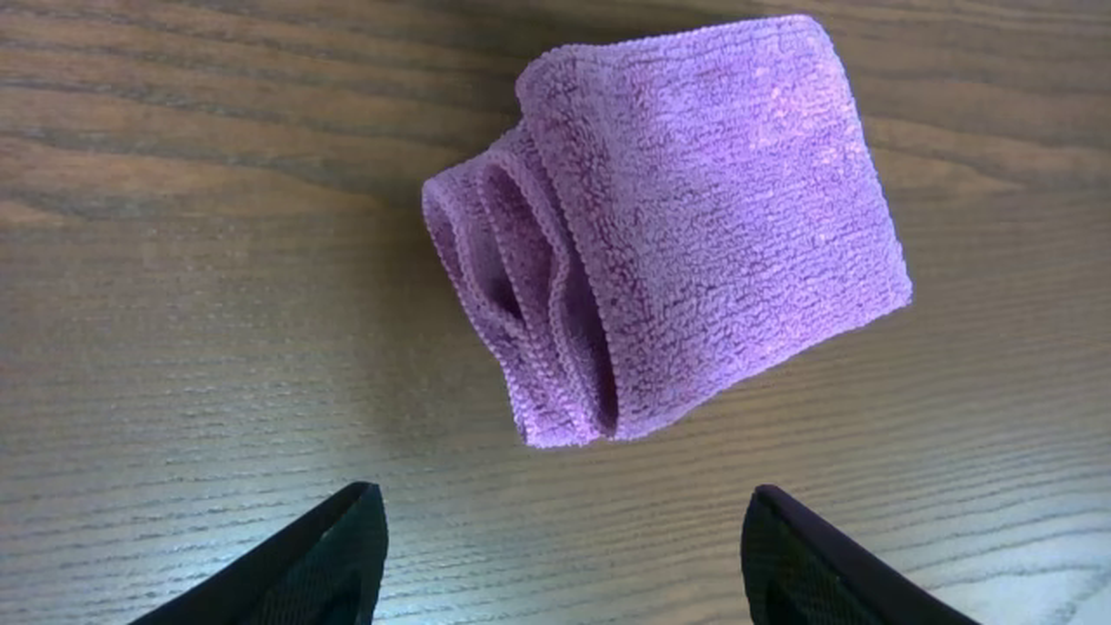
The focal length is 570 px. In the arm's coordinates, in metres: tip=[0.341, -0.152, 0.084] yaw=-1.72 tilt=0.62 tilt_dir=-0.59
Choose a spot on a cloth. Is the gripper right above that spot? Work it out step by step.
Cloth: pixel (665, 240)
Going straight down, the gripper lands at: (471, 443)
Offset right in the image ≈ 0.041 m
Offset up in the image ≈ 0.059 m
Image right, in the arm's axes = (cos(yaw), sin(yaw)) = (cos(-1.72), sin(-1.72)) = (-0.149, -0.989)
Image up, in the arm's axes = (-sin(yaw), cos(yaw)) = (0.989, -0.149)
Move = offset right · image right + offset up · image up = 0.041 · (-0.149, -0.989) + 0.059 · (0.989, -0.149) = (0.052, -0.049) m
Target = tip + move = (0.341, -0.152) + (0.052, -0.049) = (0.393, -0.201) m
Distance to move = √(0.052² + (-0.049)²) = 0.071 m
Lined up (within 0.02 m)? 0.071 ≥ 0.02, so no
